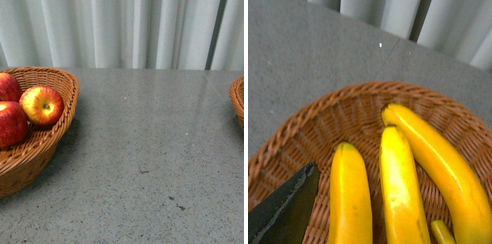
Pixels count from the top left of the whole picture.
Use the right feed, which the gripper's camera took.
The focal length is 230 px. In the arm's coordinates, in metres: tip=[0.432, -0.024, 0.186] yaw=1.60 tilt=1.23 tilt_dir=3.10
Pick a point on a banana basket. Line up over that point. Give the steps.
Banana basket: at (275, 143)
Spot straight below the gripper: (364, 237)
Gap right in the image ≈ -0.091 m
Gap up in the image ≈ 0.072 m
Image right, in the arm's axes = (cos(yaw), sin(yaw)) = (cos(1.60), sin(1.60)) = (-0.029, 1.000)
Image up, in the arm's axes = (-sin(yaw), cos(yaw)) = (-1.000, -0.029)
Move = gap right × image right + gap up × image up = -0.091 × (-0.029, 1.000) + 0.072 × (-1.000, -0.029) = (-0.069, -0.093) m
Target = tip + move = (0.432, -0.024) + (-0.069, -0.093) = (0.363, -0.117) m
Distance to move = √((-0.069)² + (-0.093)²) = 0.116 m
Already lined up (within 0.02 m)? 0.116 ≥ 0.02, so no
